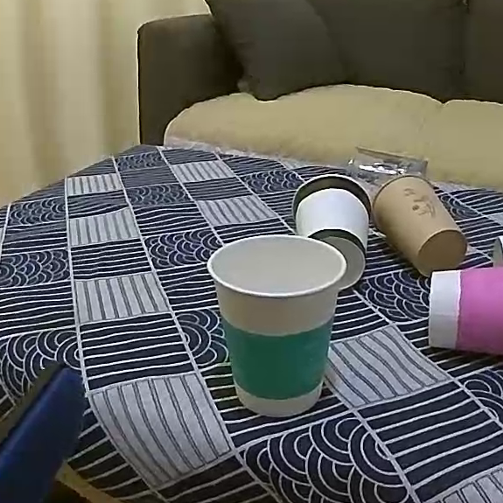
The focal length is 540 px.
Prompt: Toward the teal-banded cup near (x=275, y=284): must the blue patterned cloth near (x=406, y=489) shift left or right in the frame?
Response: left

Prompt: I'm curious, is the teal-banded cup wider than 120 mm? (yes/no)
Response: No

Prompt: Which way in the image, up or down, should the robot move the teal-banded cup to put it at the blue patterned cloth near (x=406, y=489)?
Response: down

